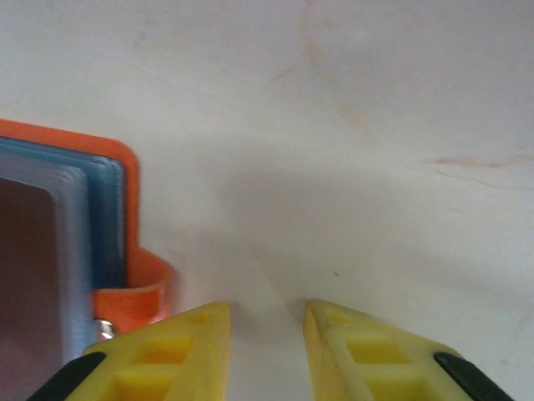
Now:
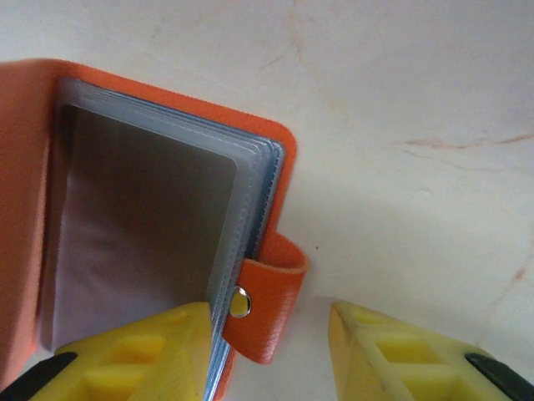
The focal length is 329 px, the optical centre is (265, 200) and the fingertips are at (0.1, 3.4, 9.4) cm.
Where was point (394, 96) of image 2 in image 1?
[423, 111]
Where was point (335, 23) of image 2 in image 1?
[355, 29]
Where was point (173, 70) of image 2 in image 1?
[165, 84]
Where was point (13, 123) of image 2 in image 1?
out of view
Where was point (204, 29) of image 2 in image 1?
[199, 35]
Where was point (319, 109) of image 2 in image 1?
[339, 126]
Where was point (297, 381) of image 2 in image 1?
out of view
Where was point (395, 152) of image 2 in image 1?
[423, 171]
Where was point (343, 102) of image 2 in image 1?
[366, 117]
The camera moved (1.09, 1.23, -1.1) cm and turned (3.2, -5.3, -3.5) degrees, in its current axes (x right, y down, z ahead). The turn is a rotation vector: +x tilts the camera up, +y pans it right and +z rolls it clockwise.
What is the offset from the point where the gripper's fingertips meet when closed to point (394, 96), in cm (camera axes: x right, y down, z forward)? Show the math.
Match in image 1: (423, 111)
Lens distortion: small
Without the rotation = (423, 111) rotated by (-3.2, 5.3, 3.5) degrees = (465, 137)
Shift in x = 465 - 394 = 71 px
Pixels from centre = 465 - 265 = 200 px
Depth = (focal length · move right - pixels from centre · move ahead) / shift = (329 · 1.09 - 200 · (-1.1)) / 71 = (358.61 - (-220)) / 71 = 578.61 / 71 = 8.1 cm
Right of the camera = (x - centre x) · depth / focal length = (394 - 265) · 8.1 / 329 = 3.2 cm
Down from the camera = (y - centre y) · depth / focal length = (96 - 200) · 8.1 / 329 = -2.6 cm
Offset = (right, down, depth) - fingertips = (3.2, -2.6, 8.1) - (0.1, 3.4, 9.4) = (3.1, -6.0, -1.3) cm
If I closed now, would that point be between the fingertips? no
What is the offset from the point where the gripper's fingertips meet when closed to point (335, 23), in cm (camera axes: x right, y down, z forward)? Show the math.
Match in image 1: (355, 29)
Lens distortion: small
Without the rotation = (355, 29) rotated by (-3.2, 5.3, 3.5) degrees = (396, 53)
Shift in x = 396 - 335 = 61 px
Pixels from centre = 396 - 265 = 131 px
Depth = (focal length · move right - pixels from centre · move ahead) / shift = (329 · 1.09 - 131 · (-1.1)) / 61 = (358.61 - (-144.1)) / 61 = 502.71 / 61 = 8.2 cm
Right of the camera = (x - centre x) · depth / focal length = (335 - 265) · 8.2 / 329 = 1.7 cm
Down from the camera = (y - centre y) · depth / focal length = (23 - 200) · 8.2 / 329 = -4.4 cm
Offset = (right, down, depth) - fingertips = (1.7, -4.4, 8.2) - (0.1, 3.4, 9.4) = (1.6, -7.8, -1.2) cm
If I closed now, would that point be between the fingertips? no
